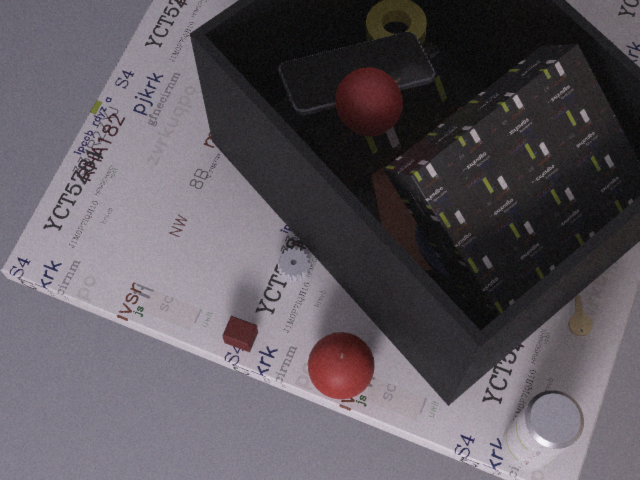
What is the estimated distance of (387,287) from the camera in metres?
0.947

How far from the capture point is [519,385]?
41.27 inches

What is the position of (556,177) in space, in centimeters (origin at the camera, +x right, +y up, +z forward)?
(22.1, 5.8, 93.8)

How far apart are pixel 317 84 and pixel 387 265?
23.8 centimetres

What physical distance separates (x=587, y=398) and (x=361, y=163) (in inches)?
13.56

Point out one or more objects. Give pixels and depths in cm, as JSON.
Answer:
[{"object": "phone", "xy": [330, 68], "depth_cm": 105.2}]

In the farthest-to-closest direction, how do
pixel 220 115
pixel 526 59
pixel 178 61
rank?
pixel 178 61 → pixel 220 115 → pixel 526 59

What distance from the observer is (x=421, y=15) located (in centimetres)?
109.8

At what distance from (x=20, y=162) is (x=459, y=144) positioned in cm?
141.1

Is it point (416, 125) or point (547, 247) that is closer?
point (547, 247)

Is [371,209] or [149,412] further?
[149,412]

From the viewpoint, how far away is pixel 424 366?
101.8 centimetres

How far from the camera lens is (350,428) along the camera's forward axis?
1.883 meters

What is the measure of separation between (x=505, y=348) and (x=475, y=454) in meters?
0.118

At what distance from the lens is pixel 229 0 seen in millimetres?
1227

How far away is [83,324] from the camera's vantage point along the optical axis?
6.425 ft

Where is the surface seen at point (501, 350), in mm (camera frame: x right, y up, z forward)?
(177, -108, 979)

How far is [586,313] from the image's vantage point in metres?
1.078
